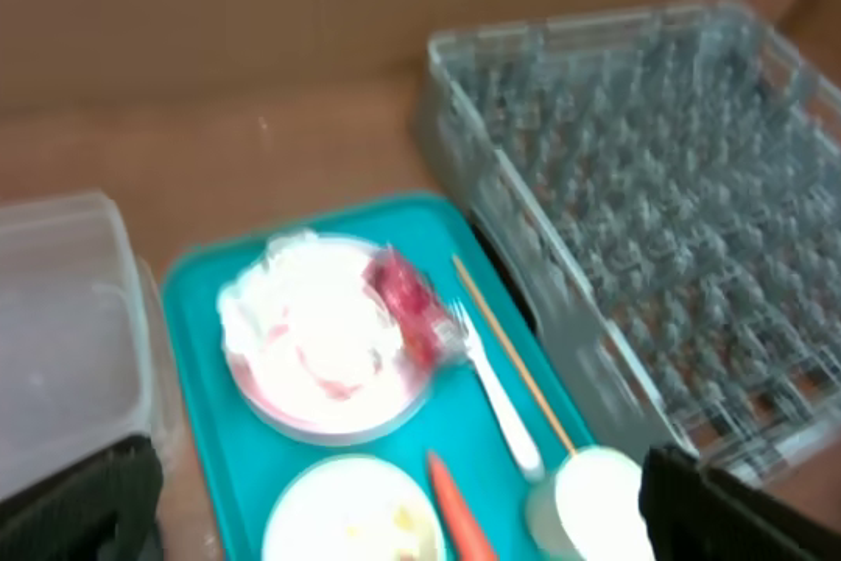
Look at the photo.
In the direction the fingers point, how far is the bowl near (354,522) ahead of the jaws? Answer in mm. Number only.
184

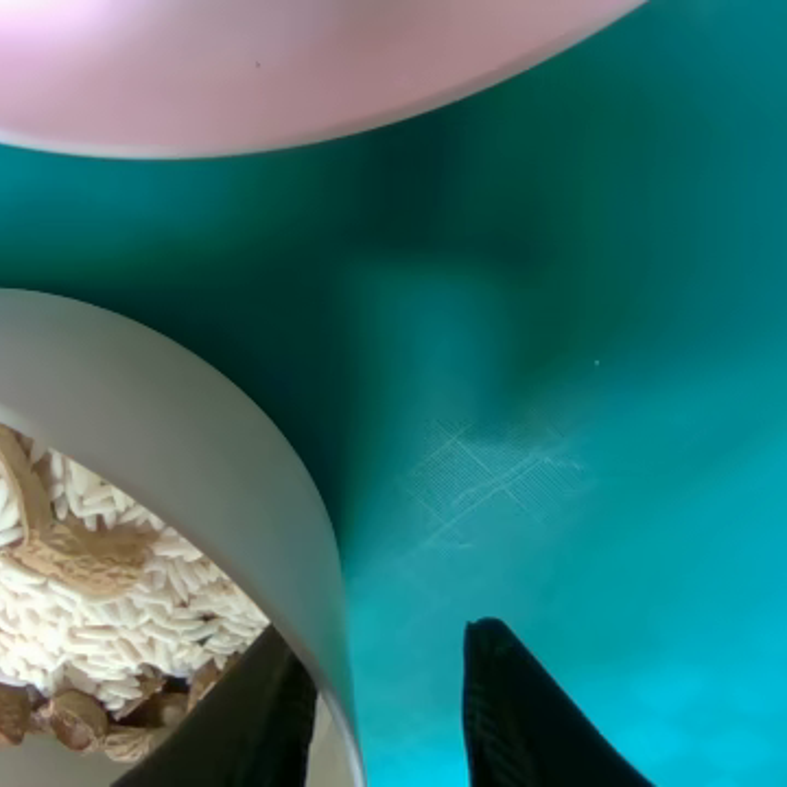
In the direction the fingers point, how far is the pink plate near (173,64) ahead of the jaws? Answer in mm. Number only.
22

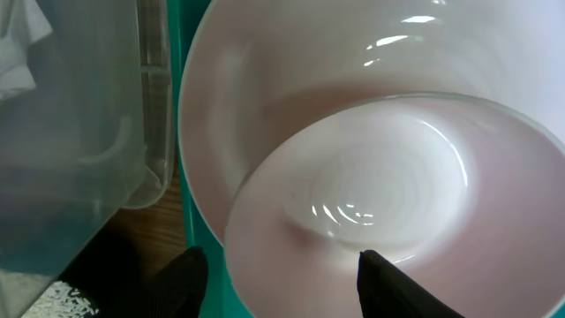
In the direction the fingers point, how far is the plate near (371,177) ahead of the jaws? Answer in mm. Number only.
48

